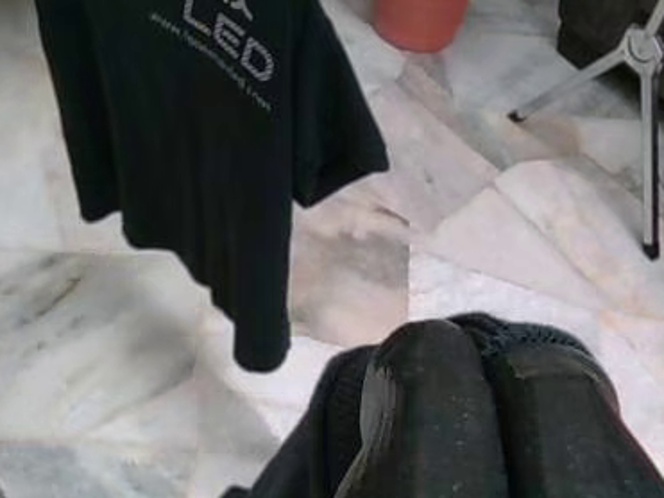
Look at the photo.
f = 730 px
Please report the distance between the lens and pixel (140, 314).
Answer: Estimated at 108.5 cm.
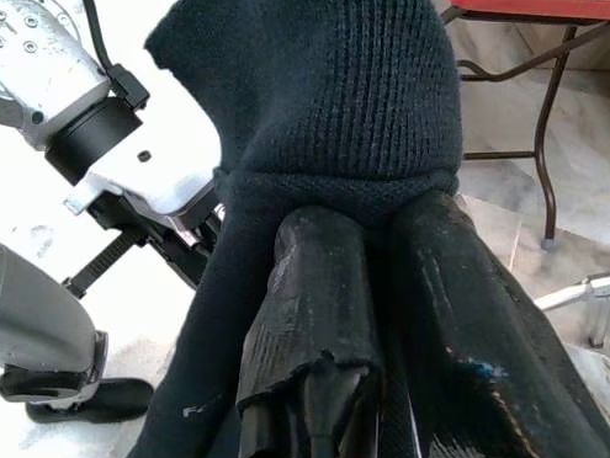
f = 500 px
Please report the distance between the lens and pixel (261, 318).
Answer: Estimated at 6.6 cm.
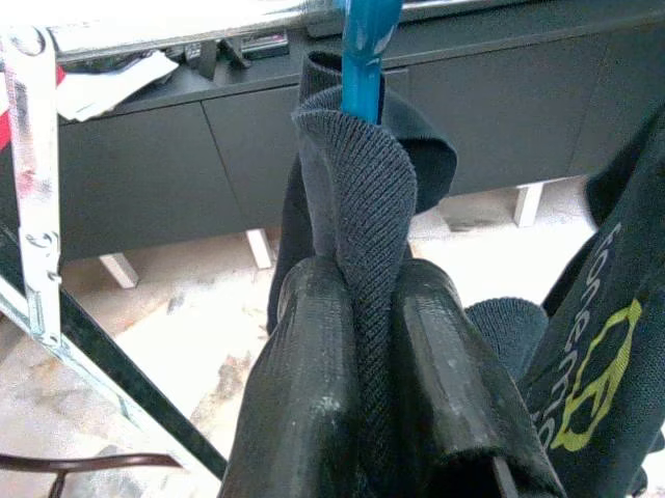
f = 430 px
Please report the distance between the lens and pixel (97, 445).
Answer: Estimated at 85.0 cm.
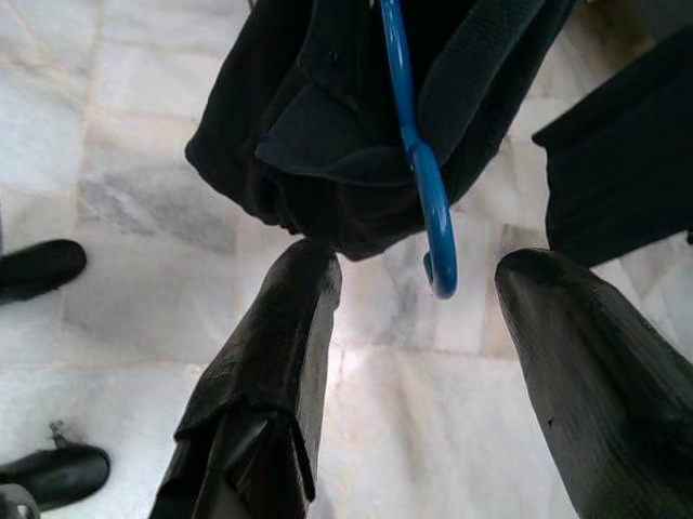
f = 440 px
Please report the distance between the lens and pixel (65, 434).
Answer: Estimated at 56.8 cm.
